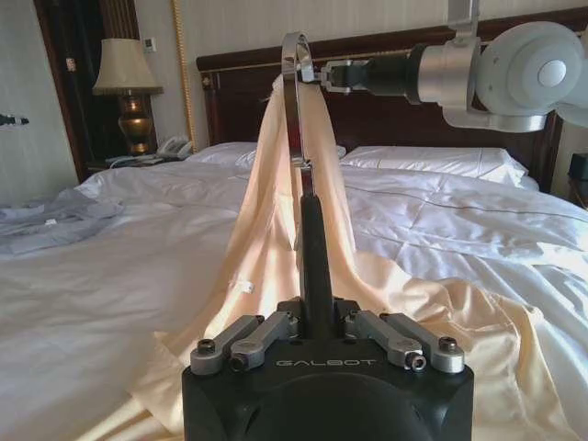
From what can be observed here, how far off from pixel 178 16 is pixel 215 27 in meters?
0.309

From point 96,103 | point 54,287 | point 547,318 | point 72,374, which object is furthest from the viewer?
point 96,103

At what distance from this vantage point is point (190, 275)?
0.710m

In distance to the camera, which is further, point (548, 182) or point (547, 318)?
point (548, 182)

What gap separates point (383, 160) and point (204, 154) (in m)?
1.010

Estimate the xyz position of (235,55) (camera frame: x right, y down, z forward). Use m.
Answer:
(-0.352, -0.984, 2.097)

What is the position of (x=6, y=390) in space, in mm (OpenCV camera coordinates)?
(-344, 198, 426)

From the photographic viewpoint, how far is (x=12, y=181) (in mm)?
2983

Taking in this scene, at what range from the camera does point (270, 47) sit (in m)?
2.034

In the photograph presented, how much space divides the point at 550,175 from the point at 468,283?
1.343 meters

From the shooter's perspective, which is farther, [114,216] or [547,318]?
[114,216]

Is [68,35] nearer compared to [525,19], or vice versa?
[525,19]

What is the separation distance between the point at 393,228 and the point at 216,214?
0.507 metres

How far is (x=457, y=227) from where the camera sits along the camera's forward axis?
2.719 ft

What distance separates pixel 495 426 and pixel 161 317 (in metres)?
0.483

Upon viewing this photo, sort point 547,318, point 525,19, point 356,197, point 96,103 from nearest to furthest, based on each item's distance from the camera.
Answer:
point 547,318 < point 356,197 < point 525,19 < point 96,103

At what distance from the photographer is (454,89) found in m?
0.392

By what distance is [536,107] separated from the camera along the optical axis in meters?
0.356

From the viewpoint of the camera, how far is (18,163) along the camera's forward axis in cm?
300.6

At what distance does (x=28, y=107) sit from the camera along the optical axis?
3.017 meters

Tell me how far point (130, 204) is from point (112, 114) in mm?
2693

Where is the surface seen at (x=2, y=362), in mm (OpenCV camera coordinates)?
(-381, 179, 464)

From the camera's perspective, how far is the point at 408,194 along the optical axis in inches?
38.75
